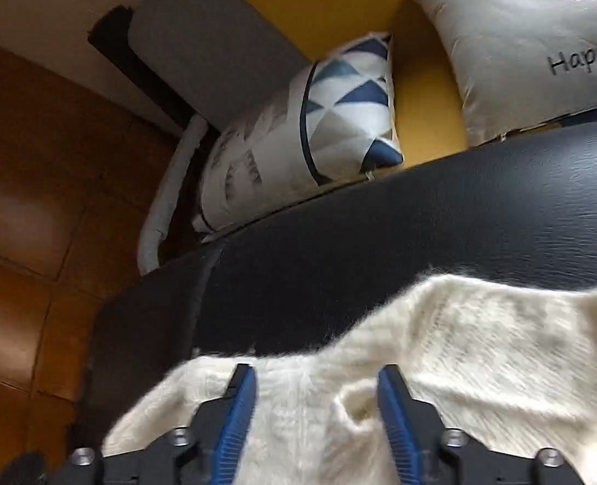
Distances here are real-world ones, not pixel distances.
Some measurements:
Operator: Give an estimate of the distance between point (120,62) and point (260,95). No need to be exact.
Robot: Approx. 19in
Operator: please estimate depth for point (61,166)
No need to be exact.
Robot: Approx. 40in
Operator: distance from point (340,280) to point (61,166)? No need to be exact.
Robot: Approx. 50in
Operator: Estimate how far from the lens point (286,125) is. No need to be exact.
Robot: Approx. 21in
